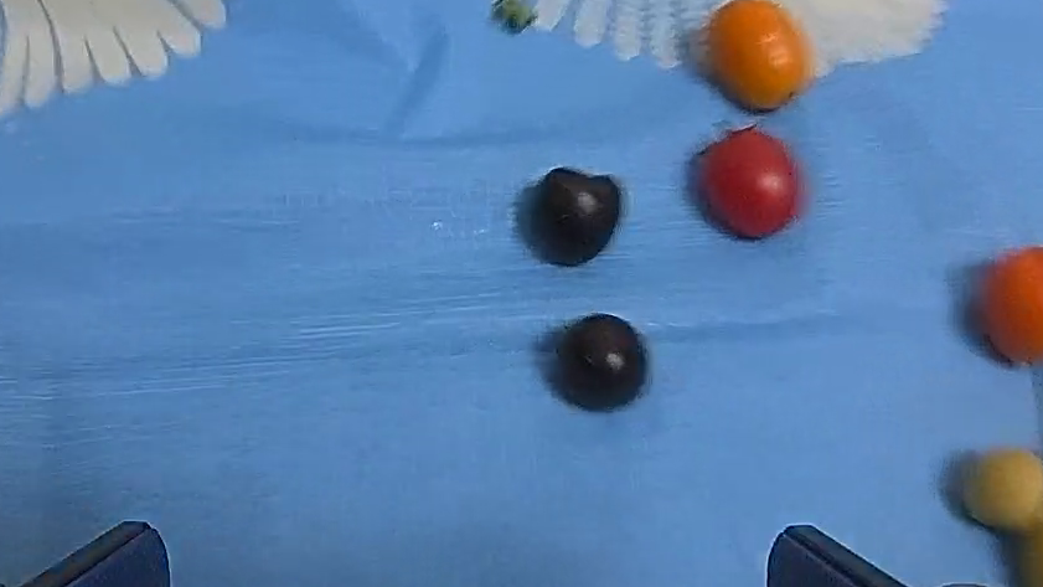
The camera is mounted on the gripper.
Q: Estimate how far from the lens the dark round fruit seen at [598, 356] is. [cm]
A: 23.5 centimetres
Q: In this picture, how far from the camera is the red fruit seen at [749, 183] (cm)?
A: 26.8 centimetres
Q: How wide must the gripper open to fit around the dark round fruit seen at [598, 356] (cm)?
A: 2.4 centimetres
